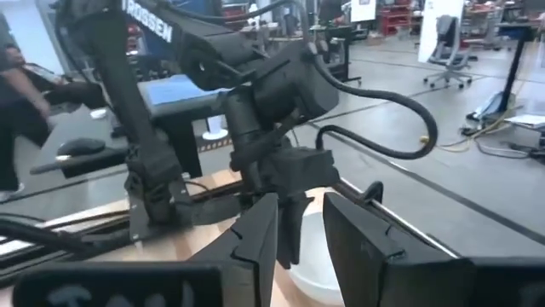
**Question:** Estimate the sideways and vertical offset of the white bowl at column 309, row 269 from the gripper's line of sight.
A: 4.5 centimetres to the left and 26.8 centimetres down
B: 4.5 centimetres to the right and 26.8 centimetres up
C: 4.5 centimetres to the right and 26.8 centimetres down
D: 4.5 centimetres to the left and 26.8 centimetres up
**Answer:** C

**Question:** Along the gripper's axis, how far is the white bowl at column 309, row 269 ahead of the jaws?
A: 42.1 centimetres
B: 24.9 centimetres
**Answer:** B

